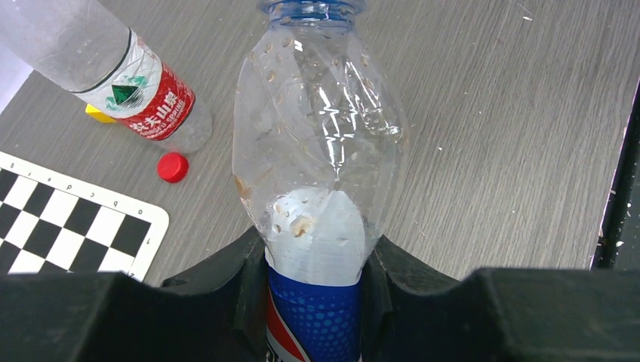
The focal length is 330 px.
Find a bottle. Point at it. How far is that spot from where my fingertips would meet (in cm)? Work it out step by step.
Where the fingertips would meet: at (313, 222), depth: about 14.9 cm
Bottle: at (67, 37), depth: about 20.6 cm
Forward = object depth - fingertip depth = 20.6 - 14.9 = 5.7 cm
Right of the fingertips: about -15.8 cm
Down from the fingertips: about -11.0 cm
Straight-line distance = sqrt(forward^2 + right^2 + down^2) = sqrt(5.7^2 + (-15.8)^2 + (-11.0)^2) = 20.1 cm
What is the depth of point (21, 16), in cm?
18.9
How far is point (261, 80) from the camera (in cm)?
8.8
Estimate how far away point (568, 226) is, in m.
0.244
